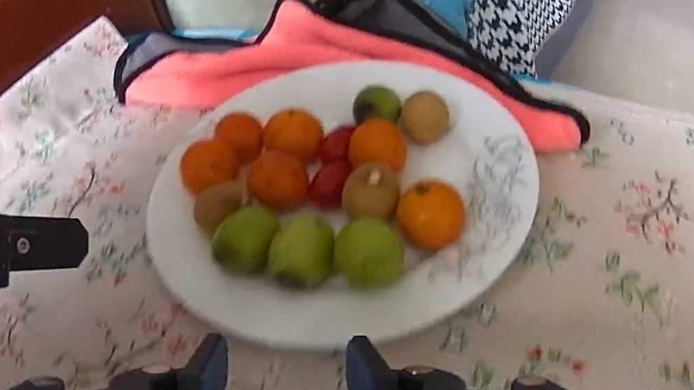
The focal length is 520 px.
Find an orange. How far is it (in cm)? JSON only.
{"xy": [431, 207], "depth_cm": 21.4}
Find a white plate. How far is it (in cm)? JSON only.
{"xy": [485, 157], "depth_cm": 25.2}
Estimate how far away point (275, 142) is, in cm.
27.7
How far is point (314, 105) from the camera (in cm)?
31.7
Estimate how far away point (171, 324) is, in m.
0.23
